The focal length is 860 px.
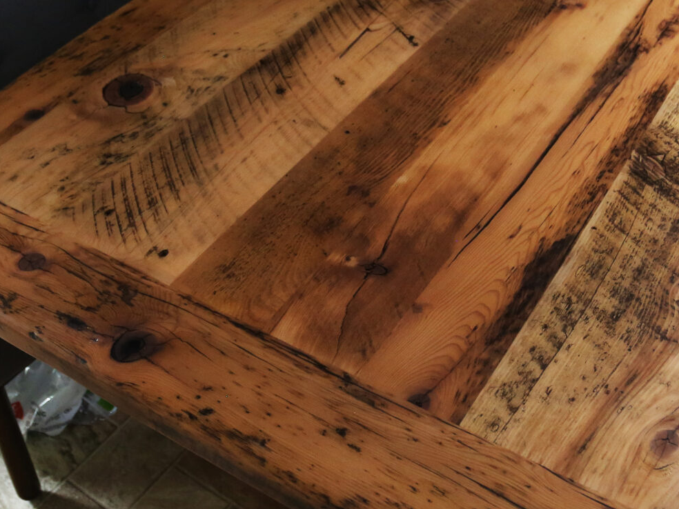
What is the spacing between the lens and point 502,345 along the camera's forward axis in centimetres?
90

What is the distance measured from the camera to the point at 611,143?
3.70 feet

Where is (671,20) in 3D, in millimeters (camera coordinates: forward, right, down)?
(1340, 536, -378)

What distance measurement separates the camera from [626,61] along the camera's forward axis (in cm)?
126

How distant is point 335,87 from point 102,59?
372mm

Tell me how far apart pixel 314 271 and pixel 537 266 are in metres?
0.26

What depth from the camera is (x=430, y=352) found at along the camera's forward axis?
35.6 inches

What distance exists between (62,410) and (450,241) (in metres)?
1.09

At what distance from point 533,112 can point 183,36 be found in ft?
1.88

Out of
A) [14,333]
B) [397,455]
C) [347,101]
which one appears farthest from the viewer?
[347,101]

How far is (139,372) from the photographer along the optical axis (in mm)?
912

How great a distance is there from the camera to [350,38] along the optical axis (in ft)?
4.39

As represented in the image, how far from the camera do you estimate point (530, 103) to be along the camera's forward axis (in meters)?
1.20

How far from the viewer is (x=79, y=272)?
102cm

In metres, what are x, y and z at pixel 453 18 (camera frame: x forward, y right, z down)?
(1.37, 0.19, -0.38)

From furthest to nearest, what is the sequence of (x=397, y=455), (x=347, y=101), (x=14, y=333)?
(x=347, y=101) → (x=14, y=333) → (x=397, y=455)

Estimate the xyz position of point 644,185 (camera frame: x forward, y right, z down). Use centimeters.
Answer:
(107, 39, -9)

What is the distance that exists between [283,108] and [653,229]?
528 millimetres

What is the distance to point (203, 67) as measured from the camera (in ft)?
4.26

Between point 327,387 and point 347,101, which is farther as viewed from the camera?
point 347,101

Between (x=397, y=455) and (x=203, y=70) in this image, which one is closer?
(x=397, y=455)

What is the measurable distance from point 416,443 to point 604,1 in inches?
35.4

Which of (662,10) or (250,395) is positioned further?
(662,10)
